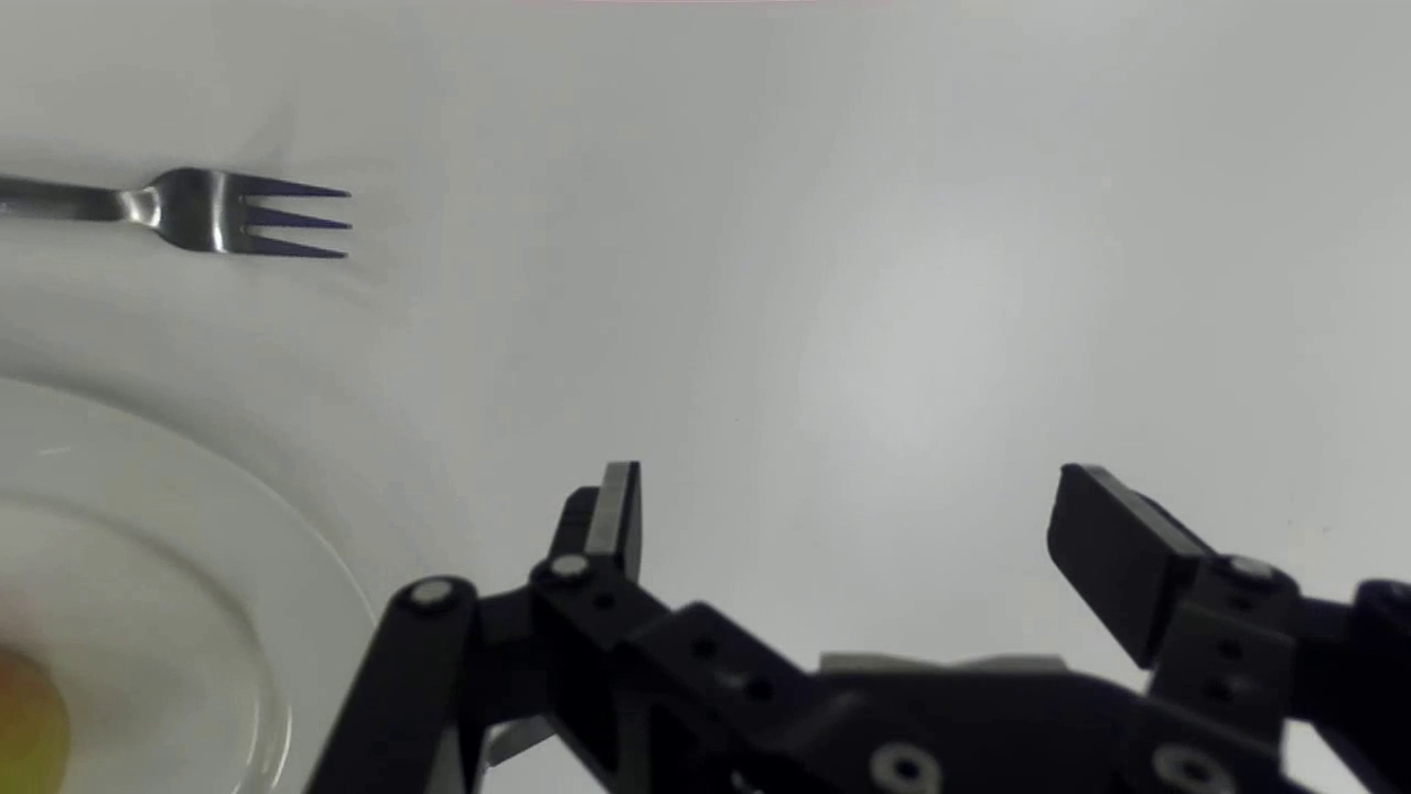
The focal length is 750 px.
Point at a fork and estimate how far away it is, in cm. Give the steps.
Location: (193, 207)
Opposite edges: (170, 243), (177, 169)
Apparent span = sqrt((177 - 170)^2 + (243 - 169)^2) = 74 px
Real span ≈ 2.2 cm
Distance from the camera = focal length * real span / apparent span = 750 * 2.2 / 74 = 22.3 cm
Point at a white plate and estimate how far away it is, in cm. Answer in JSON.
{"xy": [183, 602], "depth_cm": 25.3}
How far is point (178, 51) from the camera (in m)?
0.223
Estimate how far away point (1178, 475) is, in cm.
42.0
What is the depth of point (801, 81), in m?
0.291
